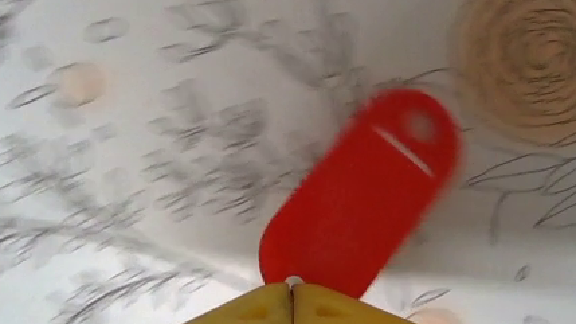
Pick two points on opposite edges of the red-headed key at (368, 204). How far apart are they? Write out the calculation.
Real span ≈ 2.3 cm
Opposite edges: (317, 164), (407, 235)
Span in pixels = √((407 − 317)² + (235 − 164)²) = 115 px
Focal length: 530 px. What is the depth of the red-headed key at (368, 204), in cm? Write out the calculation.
Depth = focal length × real span / span in pixels = 530 × 2.3 / 115 = 10.6 cm
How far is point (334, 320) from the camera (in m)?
0.076
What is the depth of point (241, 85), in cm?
10.8
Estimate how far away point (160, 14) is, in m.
0.106
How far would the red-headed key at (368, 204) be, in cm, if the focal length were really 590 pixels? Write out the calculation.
Depth = focal length × real span / span in pixels = 590 × 2.3 / 115 = 11.8 cm
